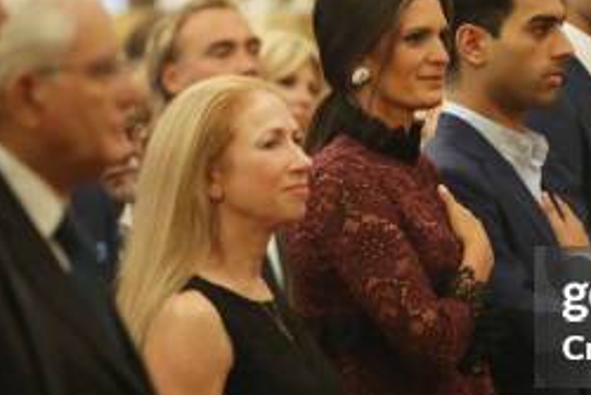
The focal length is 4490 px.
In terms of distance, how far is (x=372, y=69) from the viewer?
766 centimetres

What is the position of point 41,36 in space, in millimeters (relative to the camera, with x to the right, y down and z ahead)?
(-314, -199, 5553)

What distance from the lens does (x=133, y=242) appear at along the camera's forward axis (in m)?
6.80

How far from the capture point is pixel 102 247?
9.19 meters

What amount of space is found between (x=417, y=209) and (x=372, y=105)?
0.23 m

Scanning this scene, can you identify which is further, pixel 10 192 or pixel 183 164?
pixel 183 164

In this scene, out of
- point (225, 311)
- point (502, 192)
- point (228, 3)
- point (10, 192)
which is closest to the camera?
point (10, 192)

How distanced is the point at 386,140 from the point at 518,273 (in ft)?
1.51

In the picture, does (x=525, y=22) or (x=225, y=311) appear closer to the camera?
(x=225, y=311)

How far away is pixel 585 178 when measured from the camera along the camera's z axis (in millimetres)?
8388

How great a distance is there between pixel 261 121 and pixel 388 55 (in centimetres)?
80

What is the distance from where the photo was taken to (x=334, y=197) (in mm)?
7442

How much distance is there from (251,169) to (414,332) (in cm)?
60

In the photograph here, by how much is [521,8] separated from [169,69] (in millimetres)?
1703

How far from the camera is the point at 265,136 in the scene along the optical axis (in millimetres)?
6821

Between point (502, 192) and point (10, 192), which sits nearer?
point (10, 192)

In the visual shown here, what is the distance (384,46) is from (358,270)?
1.55ft

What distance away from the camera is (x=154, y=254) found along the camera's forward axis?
6735 millimetres

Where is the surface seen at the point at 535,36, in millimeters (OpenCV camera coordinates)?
(428, -287, 8004)

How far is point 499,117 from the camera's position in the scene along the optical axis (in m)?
8.11

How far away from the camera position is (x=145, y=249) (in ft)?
22.2

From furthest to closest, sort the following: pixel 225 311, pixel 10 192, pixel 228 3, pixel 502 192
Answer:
pixel 228 3 > pixel 502 192 > pixel 225 311 > pixel 10 192

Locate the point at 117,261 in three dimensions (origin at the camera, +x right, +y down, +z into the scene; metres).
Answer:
(-0.36, 0.13, 9.13)
